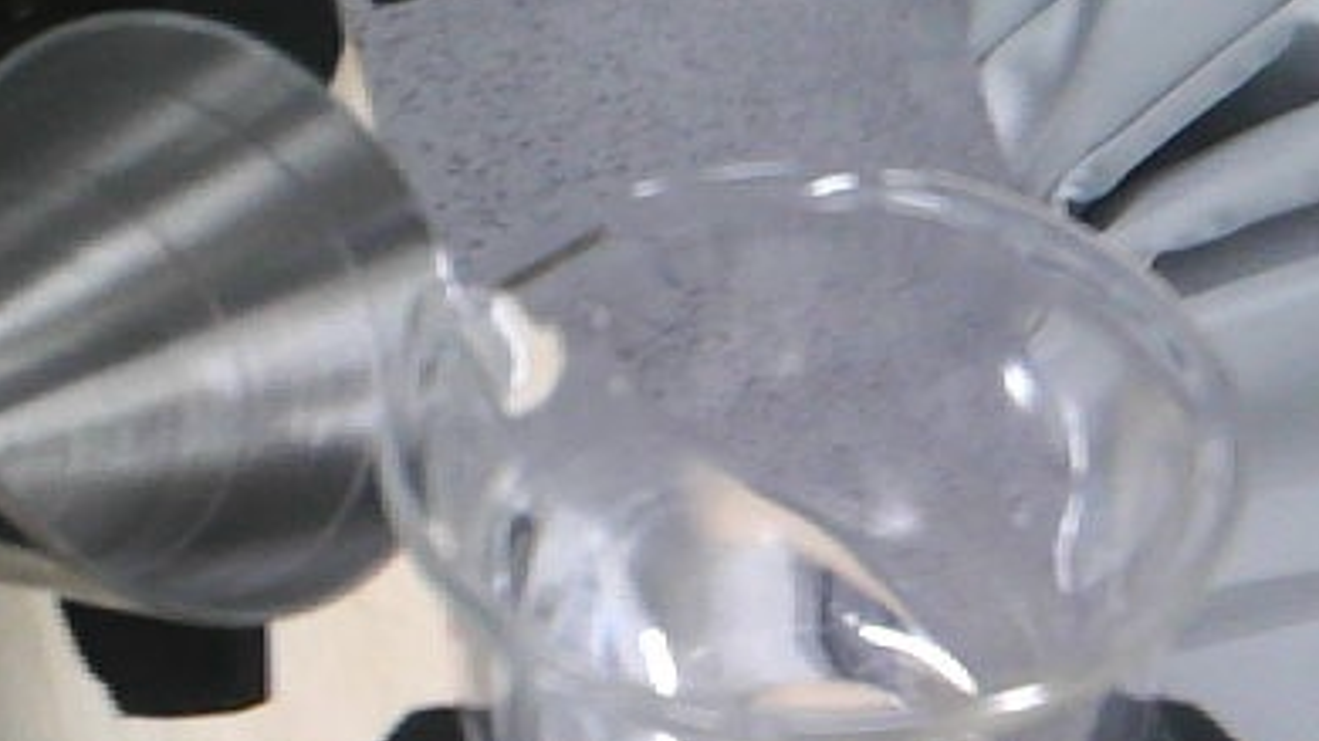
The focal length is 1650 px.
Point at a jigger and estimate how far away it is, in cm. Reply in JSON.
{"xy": [147, 262], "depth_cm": 12.9}
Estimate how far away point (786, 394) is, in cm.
11.2
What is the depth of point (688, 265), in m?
0.107
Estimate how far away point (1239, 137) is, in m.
0.582
